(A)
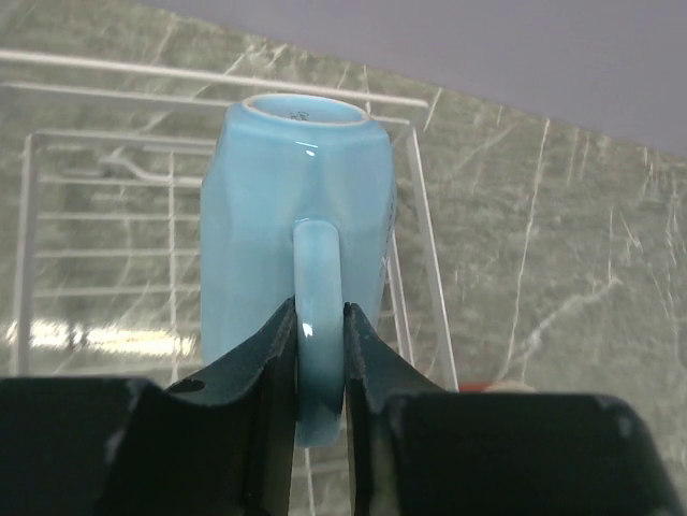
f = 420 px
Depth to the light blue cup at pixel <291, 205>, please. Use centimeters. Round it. 14 centimeters
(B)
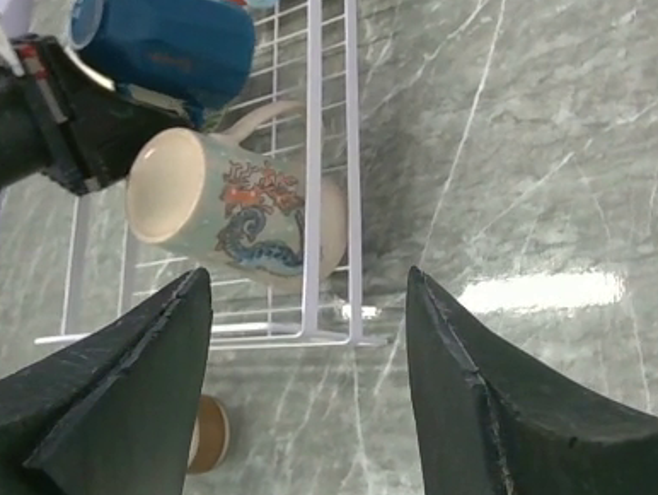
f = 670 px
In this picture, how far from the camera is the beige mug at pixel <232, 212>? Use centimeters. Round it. 41 centimeters
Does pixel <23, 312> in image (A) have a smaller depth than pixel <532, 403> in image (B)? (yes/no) no
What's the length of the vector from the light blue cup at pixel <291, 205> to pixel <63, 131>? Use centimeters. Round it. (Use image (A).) 30 centimeters
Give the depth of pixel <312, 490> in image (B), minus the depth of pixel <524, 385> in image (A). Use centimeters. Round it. 12 centimeters
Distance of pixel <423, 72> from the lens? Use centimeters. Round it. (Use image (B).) 54 centimeters
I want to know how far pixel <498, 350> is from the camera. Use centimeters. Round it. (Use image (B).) 10 centimeters
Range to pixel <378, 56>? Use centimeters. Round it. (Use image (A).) 44 centimeters
